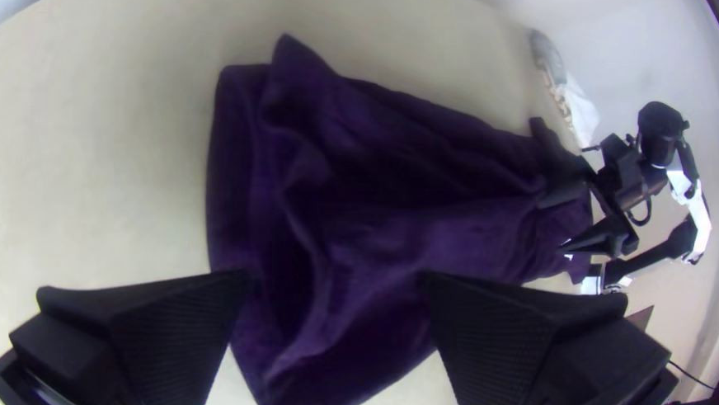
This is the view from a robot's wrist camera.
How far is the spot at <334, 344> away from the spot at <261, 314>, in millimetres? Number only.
45
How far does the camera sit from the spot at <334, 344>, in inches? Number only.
5.5
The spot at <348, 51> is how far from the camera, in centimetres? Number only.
18.3
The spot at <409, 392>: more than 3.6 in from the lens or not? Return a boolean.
true
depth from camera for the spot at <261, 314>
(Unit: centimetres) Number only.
11.8
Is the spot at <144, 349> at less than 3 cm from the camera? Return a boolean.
false
